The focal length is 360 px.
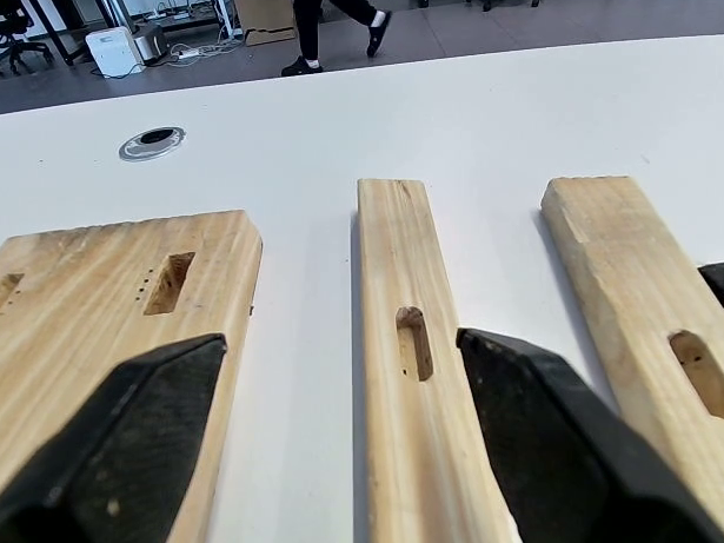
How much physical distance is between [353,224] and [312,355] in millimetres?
87

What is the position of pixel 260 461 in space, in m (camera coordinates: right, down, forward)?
(-0.036, 0.067, 0.120)

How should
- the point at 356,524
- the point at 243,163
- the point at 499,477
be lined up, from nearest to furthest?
the point at 499,477 → the point at 356,524 → the point at 243,163

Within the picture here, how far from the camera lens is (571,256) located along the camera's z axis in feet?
0.540

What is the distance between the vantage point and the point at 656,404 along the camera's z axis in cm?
11.1

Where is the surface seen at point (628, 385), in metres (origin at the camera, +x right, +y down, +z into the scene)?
(0.091, 0.039, 0.122)

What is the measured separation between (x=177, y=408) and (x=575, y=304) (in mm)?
158

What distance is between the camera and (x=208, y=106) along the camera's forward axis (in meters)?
0.339

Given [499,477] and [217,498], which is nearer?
[499,477]

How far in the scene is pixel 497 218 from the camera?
19.8 cm

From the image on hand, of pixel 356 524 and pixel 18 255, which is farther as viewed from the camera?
pixel 18 255

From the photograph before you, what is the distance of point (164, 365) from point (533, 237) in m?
0.176

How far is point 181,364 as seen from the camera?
73mm

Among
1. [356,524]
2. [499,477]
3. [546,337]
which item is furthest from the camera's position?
[546,337]

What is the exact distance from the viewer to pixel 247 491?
4.47 inches

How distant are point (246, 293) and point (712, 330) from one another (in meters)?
0.177

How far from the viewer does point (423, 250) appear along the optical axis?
0.545 feet

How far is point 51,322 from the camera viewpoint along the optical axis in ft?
0.490

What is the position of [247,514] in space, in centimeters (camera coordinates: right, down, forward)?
(-3.7, 7.9, 10.9)

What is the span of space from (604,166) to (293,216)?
0.185 m

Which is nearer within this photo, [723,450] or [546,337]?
[723,450]

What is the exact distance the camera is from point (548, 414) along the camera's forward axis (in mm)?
59

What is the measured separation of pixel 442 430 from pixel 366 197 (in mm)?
125
